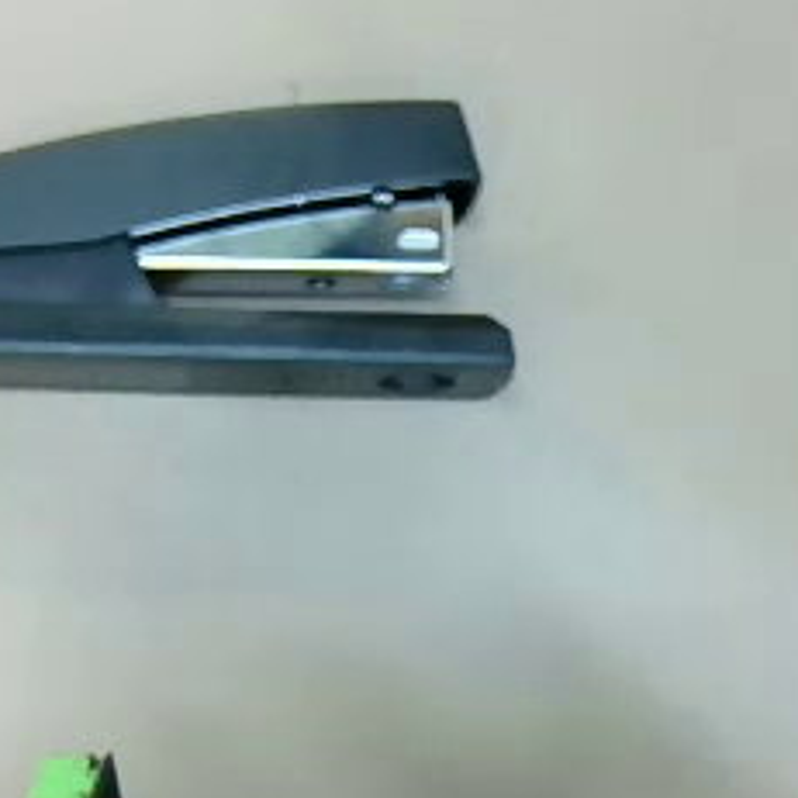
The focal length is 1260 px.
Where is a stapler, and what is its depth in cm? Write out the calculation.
Location: (95, 257)
Edges: (181, 122), (181, 392)
Span in the image = 392 - 122 = 270 px
Actual span ≈ 5.0 cm
Depth = focal length * actual span / span in the image = 1260 * 5.0 / 270 = 23.3 cm
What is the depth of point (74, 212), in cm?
21.9
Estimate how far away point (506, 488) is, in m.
0.252
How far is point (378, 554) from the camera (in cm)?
24.8
